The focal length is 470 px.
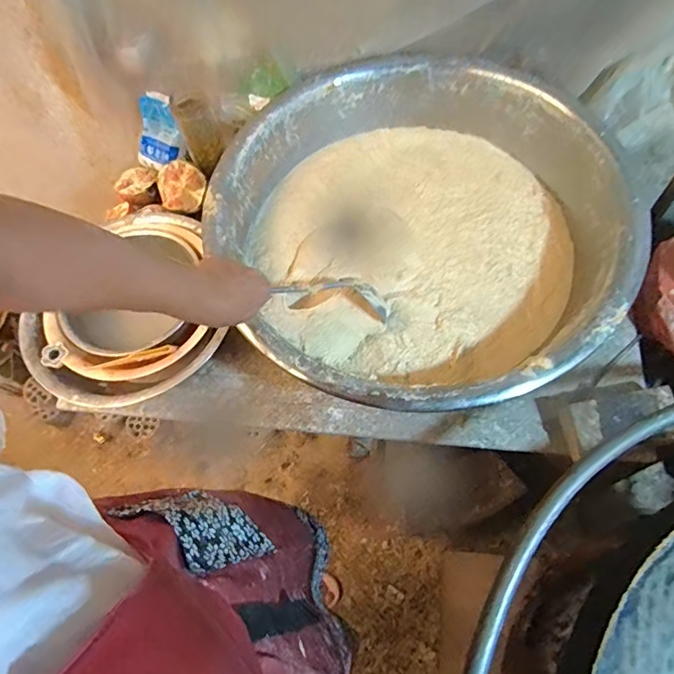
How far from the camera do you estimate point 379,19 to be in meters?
0.716

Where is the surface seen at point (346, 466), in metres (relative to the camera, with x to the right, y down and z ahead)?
(0.027, 0.361, 1.317)

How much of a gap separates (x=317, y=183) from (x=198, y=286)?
0.454 m

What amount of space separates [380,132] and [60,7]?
0.576 meters

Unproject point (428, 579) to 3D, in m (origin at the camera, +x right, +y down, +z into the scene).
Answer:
(0.230, 0.608, 1.185)

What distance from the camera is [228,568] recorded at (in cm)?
44.8

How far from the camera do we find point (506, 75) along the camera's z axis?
2.466 ft

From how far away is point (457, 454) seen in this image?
1232mm

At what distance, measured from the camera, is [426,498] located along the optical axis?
1.236 metres

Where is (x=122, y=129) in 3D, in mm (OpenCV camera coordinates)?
(-445, -428, 976)

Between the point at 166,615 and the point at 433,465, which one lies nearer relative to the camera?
the point at 166,615

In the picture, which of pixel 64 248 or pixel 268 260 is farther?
pixel 268 260

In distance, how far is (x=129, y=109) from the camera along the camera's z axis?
937mm

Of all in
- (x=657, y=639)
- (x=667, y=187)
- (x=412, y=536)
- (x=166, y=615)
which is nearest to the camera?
(x=166, y=615)

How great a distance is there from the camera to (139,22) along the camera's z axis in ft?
2.593

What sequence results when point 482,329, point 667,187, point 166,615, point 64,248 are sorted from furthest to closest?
point 667,187
point 482,329
point 64,248
point 166,615

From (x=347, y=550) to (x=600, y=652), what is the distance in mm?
892

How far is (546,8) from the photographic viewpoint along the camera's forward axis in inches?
28.08

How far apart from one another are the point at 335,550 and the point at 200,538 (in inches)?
34.29

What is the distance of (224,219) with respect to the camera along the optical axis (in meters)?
0.682

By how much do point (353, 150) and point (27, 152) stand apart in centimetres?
74.2

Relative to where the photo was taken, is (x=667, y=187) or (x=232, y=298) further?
(x=667, y=187)

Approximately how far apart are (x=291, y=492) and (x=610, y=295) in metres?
0.987
